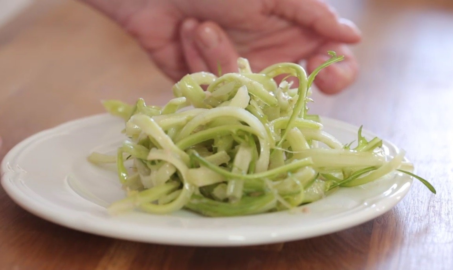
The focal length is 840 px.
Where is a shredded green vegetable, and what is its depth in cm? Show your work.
Location: (237, 146)
Edges: (88, 157), (403, 152)
Size in the image = sqrt((403 - 88)^2 + (157 - 152)^2) = 315 px
Physical size: about 16.0 cm
Distance from the camera = focal length * physical size / size in the image = 840 * 16.0 / 315 = 42.7 cm
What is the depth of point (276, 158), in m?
0.428
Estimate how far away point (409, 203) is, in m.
0.453
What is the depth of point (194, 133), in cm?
43.5
